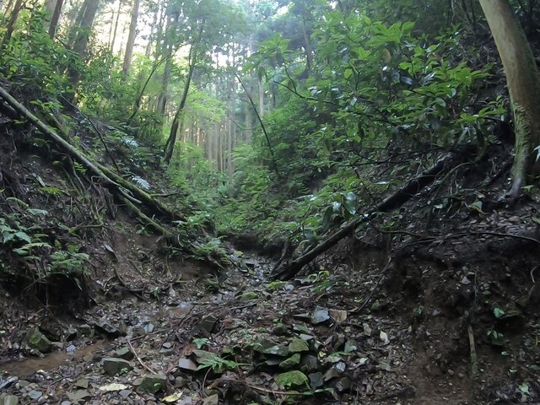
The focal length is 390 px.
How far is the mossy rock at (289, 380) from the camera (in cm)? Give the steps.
Endpoints: (275, 382), (307, 376)
Real size ≈ 31.5 cm
Size in pixels = sqrt((307 - 275)^2 + (382 - 376)^2) = 33 px
Depth = focal length * real size / size in pixels = 390 * 31.5 / 33 = 372.3 cm
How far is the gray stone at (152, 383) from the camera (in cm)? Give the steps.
Endpoints: (137, 385), (166, 385)
Real size ≈ 29.2 cm
Size in pixels = 166 - 137 = 29 px
Depth = focal length * real size / size in pixels = 390 * 29.2 / 29 = 392.7 cm
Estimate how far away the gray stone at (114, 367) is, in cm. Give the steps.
Endpoints: (101, 365), (130, 365)
Real size ≈ 31.8 cm
Size in pixels = 130 - 101 = 29 px
Depth = focal length * real size / size in pixels = 390 * 31.8 / 29 = 427.7 cm
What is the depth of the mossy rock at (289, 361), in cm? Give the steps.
Endpoints: (279, 367), (301, 354)
Real size ≈ 25.2 cm
Size in pixels = sqrt((301 - 279)^2 + (367 - 354)^2) = 26 px
Depth = focal length * real size / size in pixels = 390 * 25.2 / 26 = 378.0 cm
